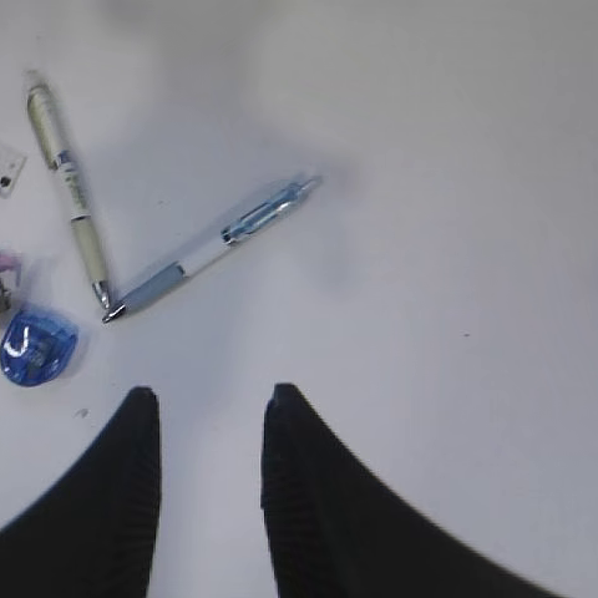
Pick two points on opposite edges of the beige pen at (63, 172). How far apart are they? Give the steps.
Physical size ≈ 15.1 cm
Edges: (29, 73), (109, 306)
Apparent size = √((109 - 29)² + (306 - 73)²) = 246 px
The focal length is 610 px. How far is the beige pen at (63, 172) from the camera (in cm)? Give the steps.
Depth = focal length · physical size / apparent size = 610 · 15.1 / 246 = 37.4 cm
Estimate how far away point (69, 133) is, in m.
0.368
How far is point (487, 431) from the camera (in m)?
0.344
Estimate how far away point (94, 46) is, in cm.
37.2
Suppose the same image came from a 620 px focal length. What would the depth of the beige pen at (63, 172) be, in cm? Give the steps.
Depth = focal length · physical size / apparent size = 620 · 15.1 / 246 = 38.1 cm
